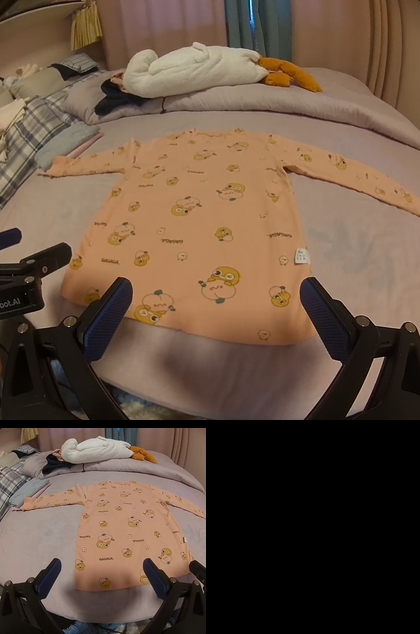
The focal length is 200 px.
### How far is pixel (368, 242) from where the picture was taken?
22.5 cm.

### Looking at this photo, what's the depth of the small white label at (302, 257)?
22.6 cm.

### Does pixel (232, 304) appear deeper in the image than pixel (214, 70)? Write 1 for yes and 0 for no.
0

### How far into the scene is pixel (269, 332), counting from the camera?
17.4 cm.

